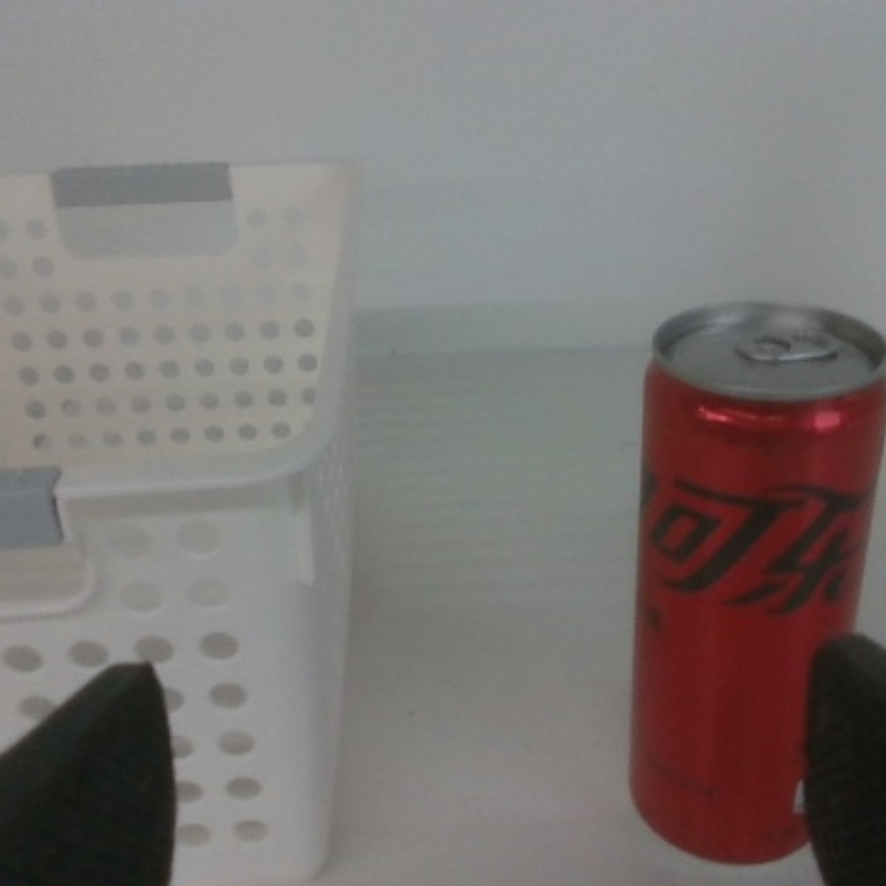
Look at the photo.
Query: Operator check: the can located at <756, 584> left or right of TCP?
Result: I'd say right.
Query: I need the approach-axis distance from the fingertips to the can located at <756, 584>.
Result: 0.125 meters ahead.
